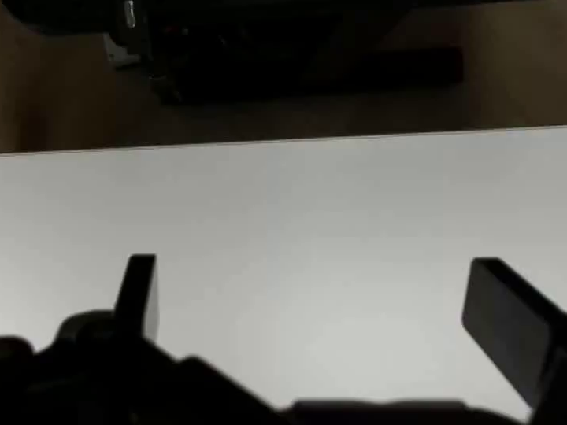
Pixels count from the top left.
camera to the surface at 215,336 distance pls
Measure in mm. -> Maybe 457 mm.
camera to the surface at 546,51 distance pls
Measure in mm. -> Maybe 1435 mm.
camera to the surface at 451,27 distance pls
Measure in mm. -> Maybe 1408 mm.
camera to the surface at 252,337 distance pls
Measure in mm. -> Maybe 460 mm.
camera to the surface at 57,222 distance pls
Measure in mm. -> Maybe 440 mm.
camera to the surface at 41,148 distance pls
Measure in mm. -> Maybe 1299 mm.
